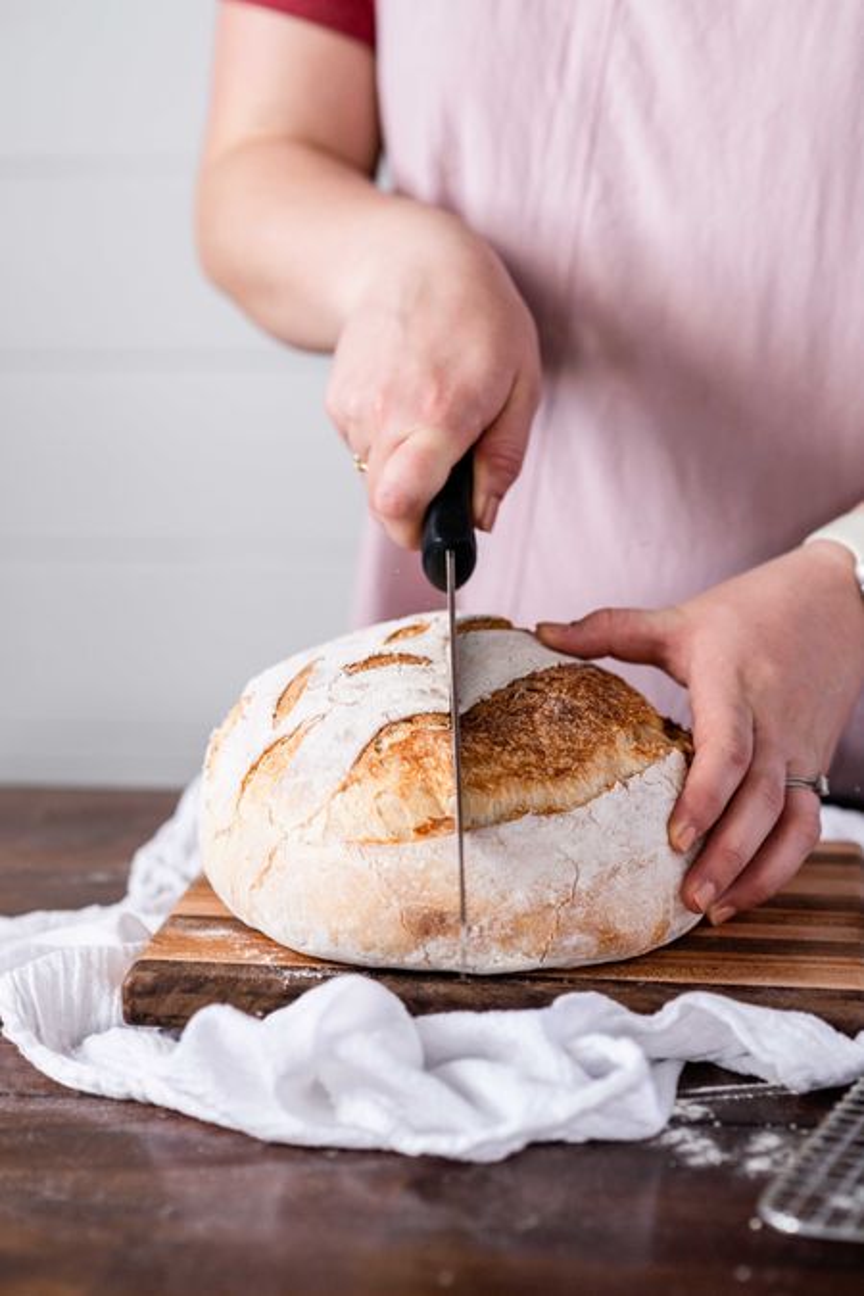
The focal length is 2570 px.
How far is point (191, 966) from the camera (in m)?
1.202
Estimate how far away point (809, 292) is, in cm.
143.1
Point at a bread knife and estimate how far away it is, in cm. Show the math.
Location: (450, 578)
Edge pixels: (454, 467), (461, 970)
Apparent size = √((461 - 454)² + (970 - 467)²) = 503 px
Physical size ≈ 23.4 cm
Distance = focal length · physical size / apparent size = 2570 · 23.4 / 503 = 119.6 cm
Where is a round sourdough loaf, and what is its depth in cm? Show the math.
Location: (390, 805)
Edge pixels: (206, 782), (663, 820)
Apparent size = √((663 - 206)² + (820 - 782)²) = 459 px
Physical size ≈ 21.6 cm
Distance = focal length · physical size / apparent size = 2570 · 21.6 / 459 = 120.9 cm
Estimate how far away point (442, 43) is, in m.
1.508
